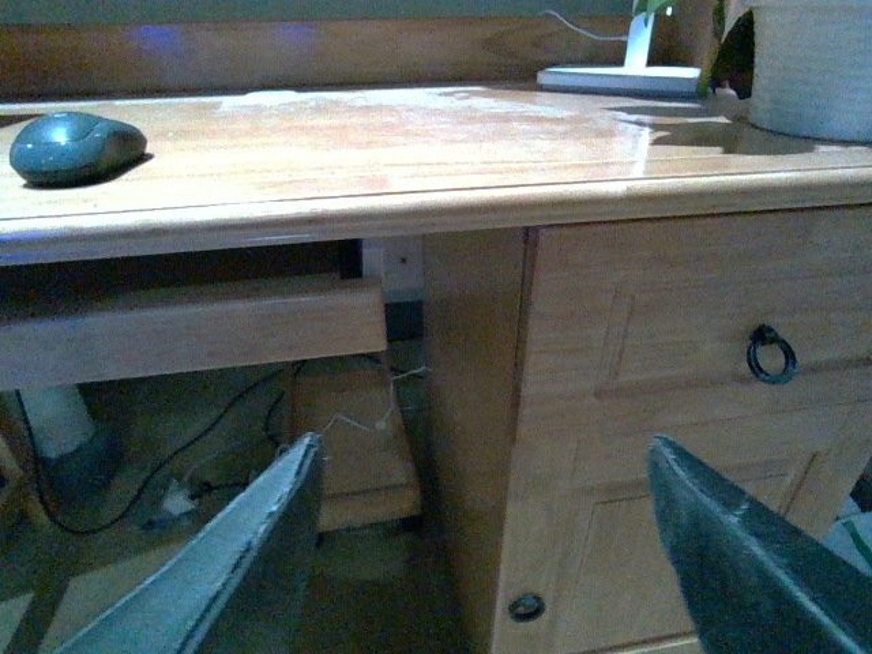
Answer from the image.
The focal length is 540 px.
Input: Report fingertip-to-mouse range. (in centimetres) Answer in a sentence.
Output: The fingertips are 33.1 cm from the mouse.
